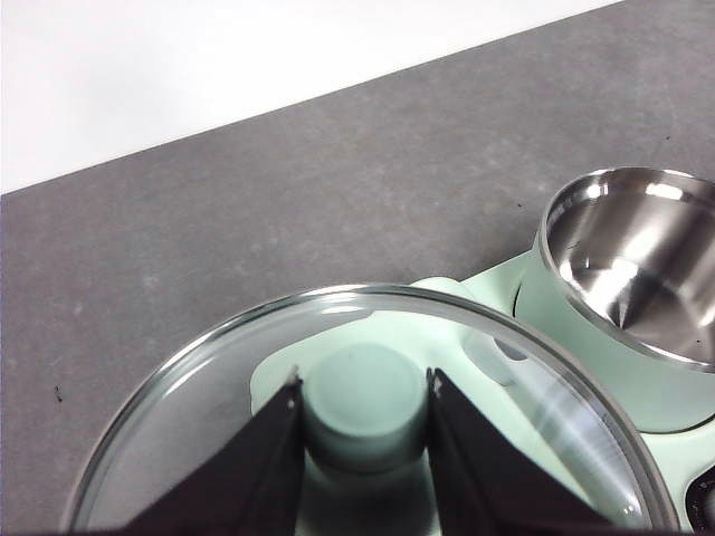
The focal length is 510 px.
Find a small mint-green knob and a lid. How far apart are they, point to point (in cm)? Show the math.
Small mint-green knob: at (365, 391), depth: about 11.1 cm
Lid: at (522, 382), depth: about 17.3 cm
Difference in the image plane: about 5.4 cm
Depth difference = 17.3 - 11.1 = 6.2 cm
Distance = sqrt(difference in the image plane^2 + depth difference^2) = sqrt(5.4^2 + 6.2^2) = 8.2 cm
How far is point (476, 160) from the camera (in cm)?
57.9
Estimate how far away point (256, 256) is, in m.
0.489
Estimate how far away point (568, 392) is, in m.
0.166
